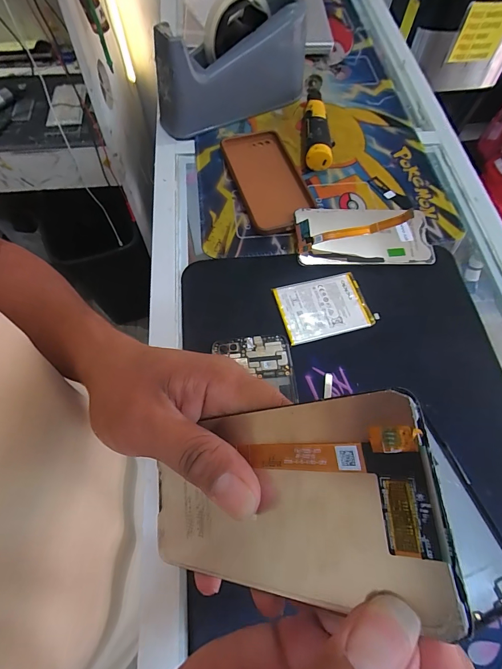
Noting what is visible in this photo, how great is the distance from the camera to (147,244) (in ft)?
3.664

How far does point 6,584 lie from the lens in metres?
0.154

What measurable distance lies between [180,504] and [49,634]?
0.103 m

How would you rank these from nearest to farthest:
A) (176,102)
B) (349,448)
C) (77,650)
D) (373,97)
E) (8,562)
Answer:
(349,448), (8,562), (77,650), (176,102), (373,97)

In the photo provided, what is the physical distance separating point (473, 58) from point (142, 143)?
1.010 m

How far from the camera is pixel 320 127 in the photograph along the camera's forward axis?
403 millimetres

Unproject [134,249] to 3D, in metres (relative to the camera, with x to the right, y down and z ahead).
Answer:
(-0.389, -0.283, 1.110)

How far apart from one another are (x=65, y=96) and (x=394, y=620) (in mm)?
1223

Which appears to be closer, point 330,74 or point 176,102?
point 176,102

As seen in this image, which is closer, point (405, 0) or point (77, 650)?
point (77, 650)

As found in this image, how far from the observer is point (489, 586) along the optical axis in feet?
0.779

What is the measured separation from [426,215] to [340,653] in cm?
41.0

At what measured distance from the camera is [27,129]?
0.844m

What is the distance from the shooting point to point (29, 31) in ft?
2.943

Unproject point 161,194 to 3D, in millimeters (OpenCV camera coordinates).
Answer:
(-108, -169, 400)

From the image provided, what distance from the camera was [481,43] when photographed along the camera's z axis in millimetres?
811

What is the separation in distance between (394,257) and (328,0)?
1.818 feet

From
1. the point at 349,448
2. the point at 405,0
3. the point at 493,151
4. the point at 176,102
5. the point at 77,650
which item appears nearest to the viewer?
the point at 349,448

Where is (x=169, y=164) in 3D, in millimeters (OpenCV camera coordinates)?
(-100, -210, 411)

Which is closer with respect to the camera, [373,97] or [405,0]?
[373,97]

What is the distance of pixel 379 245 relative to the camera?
355 mm

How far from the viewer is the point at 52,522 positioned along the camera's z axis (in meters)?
0.188

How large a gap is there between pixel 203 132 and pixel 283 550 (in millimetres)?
463
